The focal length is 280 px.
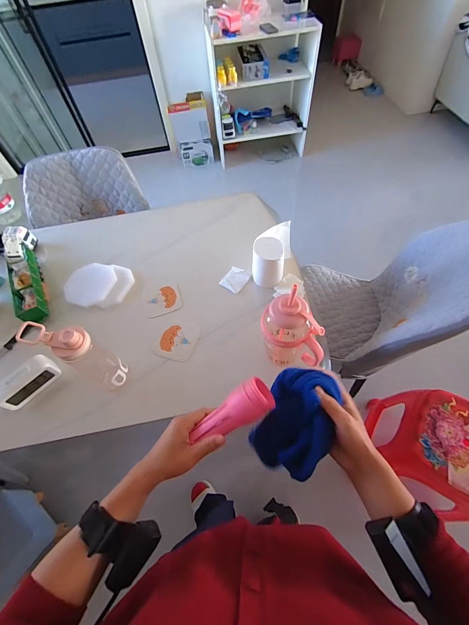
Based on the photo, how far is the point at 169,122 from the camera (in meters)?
2.200

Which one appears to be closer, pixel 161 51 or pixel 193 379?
pixel 193 379

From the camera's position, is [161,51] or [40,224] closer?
[40,224]

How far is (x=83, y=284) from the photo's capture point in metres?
0.837

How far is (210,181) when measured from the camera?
2.400 meters

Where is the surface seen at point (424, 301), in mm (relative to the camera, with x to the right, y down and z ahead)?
(561, -31, 824)

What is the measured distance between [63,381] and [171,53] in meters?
2.342

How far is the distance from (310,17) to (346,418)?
2.411m

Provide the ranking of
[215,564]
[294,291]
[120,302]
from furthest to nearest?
[120,302] > [294,291] > [215,564]

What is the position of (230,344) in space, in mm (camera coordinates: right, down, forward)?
(-11, 90, 776)

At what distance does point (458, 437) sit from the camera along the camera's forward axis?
0.841 metres

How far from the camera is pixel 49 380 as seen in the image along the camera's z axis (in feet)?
2.328

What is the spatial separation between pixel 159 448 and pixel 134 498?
0.064 m

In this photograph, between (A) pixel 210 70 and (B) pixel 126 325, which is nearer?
(B) pixel 126 325

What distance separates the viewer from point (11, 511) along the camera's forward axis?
107.1cm

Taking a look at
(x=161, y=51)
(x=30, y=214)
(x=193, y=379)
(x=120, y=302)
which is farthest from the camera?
(x=161, y=51)

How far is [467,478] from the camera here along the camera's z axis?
0.784 metres

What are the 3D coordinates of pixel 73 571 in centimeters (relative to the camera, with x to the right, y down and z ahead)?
(-18.4, 29.5, 31.9)

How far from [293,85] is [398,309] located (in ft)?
6.939

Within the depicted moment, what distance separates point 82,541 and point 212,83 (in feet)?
8.683

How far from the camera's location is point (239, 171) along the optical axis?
7.708 ft

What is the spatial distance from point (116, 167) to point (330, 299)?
3.186 ft

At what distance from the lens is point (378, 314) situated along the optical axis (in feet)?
3.558
